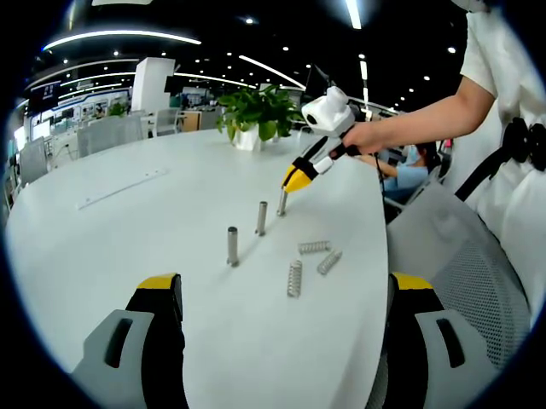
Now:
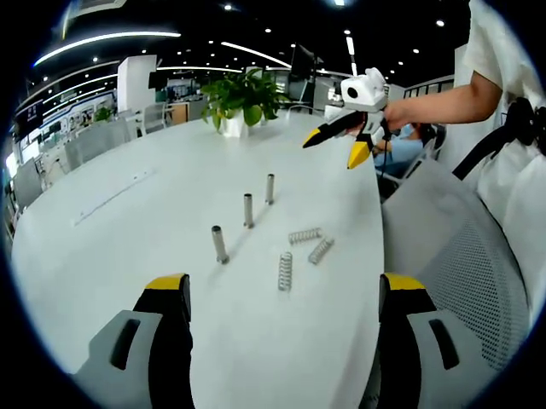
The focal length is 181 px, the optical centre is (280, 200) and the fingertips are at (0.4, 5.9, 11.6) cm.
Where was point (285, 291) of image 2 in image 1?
[294, 297]
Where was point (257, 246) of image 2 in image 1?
[267, 253]
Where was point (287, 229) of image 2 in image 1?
[297, 240]
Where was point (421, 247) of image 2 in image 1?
[424, 264]
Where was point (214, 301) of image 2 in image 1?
[221, 301]
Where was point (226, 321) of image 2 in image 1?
[232, 321]
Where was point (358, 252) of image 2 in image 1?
[363, 266]
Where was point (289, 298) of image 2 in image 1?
[297, 303]
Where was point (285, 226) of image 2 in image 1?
[295, 237]
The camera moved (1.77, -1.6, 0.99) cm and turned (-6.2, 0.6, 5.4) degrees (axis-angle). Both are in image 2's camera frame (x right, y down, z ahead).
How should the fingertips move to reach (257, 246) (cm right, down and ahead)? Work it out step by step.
Same point in image 1: (267, 253)
Lens distortion: small
Corrected for the turn = (267, 253) rotated by (6.2, -0.6, -5.4) degrees = (269, 233)
Shift in y = 233 − 246 = -13 px
Pixels from centre = 233 − 200 = 33 px
Depth = (focal length × move down − pixels from centre × move ahead) / shift = (181 × (-1.6) − 33 × 0.99) / (-13) = (-289.6 − 32.67) / (-13) = -322.27 / (-13) = 24.8 cm
Right of the camera ≈ -3.3 cm
Down from the camera ≈ 6.6 cm
From the fingertips = (right, down, depth) − fingertips = (-3.3, 6.6, 24.8) − (0.4, 5.9, 11.6) = (-3.7, 0.7, 13.2) cm
Would closing now pinch that exact spot? no
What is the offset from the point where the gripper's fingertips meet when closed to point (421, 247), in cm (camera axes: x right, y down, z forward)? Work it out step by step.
Same point in image 1: (424, 264)
Lens distortion: too large to triangulate
Estimated depth ≈ 21.6 cm
Right of the camera ≈ 22.4 cm
Down from the camera ≈ 7.6 cm
From the fingertips = (right, down, depth) − fingertips = (22.4, 7.6, 21.6) − (0.4, 5.9, 11.6) = (22.0, 1.7, 10.0) cm
Would closing now pinch that exact spot? no
